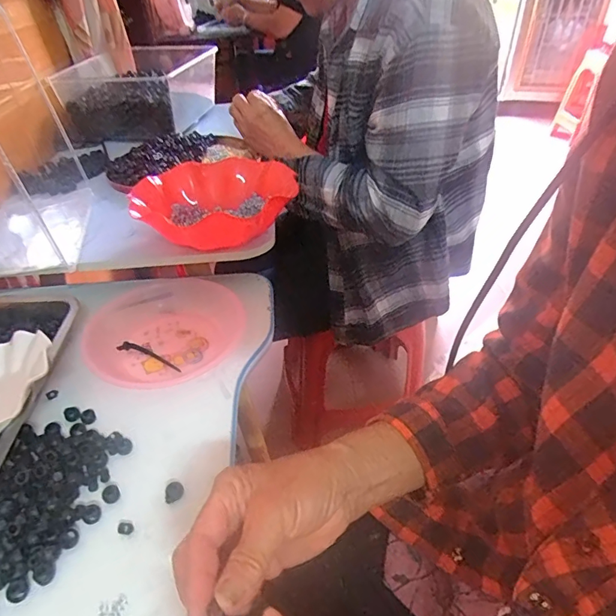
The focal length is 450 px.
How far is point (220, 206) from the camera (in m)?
0.617
